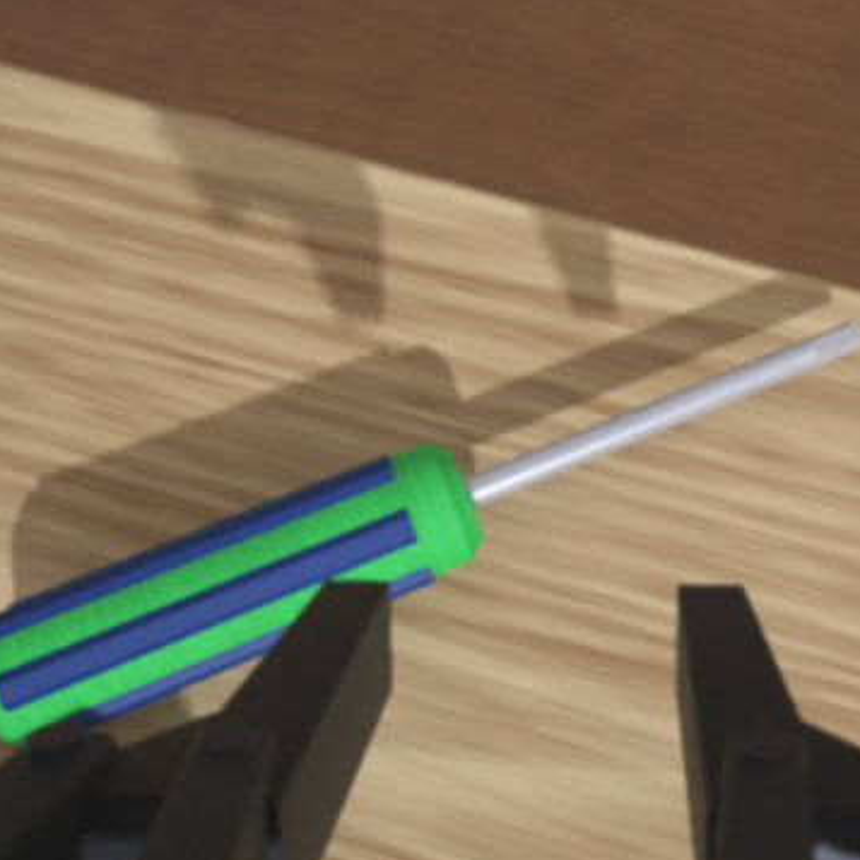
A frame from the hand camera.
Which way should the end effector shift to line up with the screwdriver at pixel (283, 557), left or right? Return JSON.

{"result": "left"}

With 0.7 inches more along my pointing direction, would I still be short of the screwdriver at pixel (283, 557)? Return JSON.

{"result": true}

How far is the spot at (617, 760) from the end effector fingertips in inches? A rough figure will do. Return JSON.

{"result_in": 2}

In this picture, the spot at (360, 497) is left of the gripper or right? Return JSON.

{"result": "left"}

